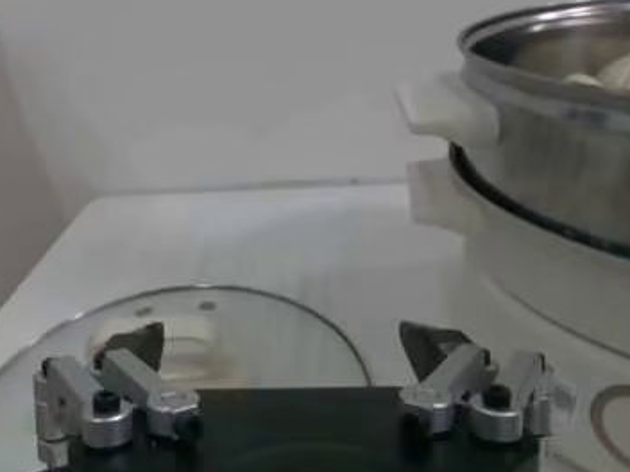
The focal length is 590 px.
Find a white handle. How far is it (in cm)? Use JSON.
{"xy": [448, 113], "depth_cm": 31.1}
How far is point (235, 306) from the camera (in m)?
0.493
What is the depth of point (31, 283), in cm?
57.2
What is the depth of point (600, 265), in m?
0.264
